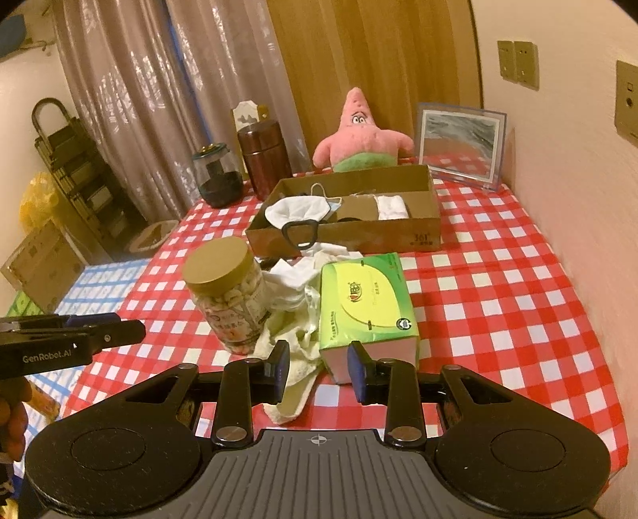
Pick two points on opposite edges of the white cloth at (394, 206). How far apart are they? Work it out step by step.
Physical size ~ 5.4 cm
Edge pixels: (377, 208), (405, 206)
Apparent size = sqrt((405 - 377)**2 + (208 - 206)**2) = 28 px
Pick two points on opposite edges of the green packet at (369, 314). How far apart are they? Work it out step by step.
Physical size ~ 9.8 cm
Edge pixels: (319, 328), (411, 304)
Apparent size = sqrt((411 - 319)**2 + (328 - 304)**2) = 95 px
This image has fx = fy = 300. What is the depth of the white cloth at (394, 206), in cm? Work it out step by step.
Distance = focal length * physical size / apparent size = 300 * 5.4 / 28 = 57.9 cm
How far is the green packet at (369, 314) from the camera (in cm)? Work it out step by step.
Distance = focal length * physical size / apparent size = 300 * 9.8 / 95 = 30.9 cm
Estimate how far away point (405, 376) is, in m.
0.084
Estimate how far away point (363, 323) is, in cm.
28.8
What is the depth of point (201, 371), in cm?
39.5
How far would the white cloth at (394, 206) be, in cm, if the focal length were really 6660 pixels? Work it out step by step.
Distance = focal length * physical size / apparent size = 6660 * 5.4 / 28 = 1284.4 cm
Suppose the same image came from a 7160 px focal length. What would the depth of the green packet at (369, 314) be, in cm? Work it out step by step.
Distance = focal length * physical size / apparent size = 7160 * 9.8 / 95 = 738.6 cm
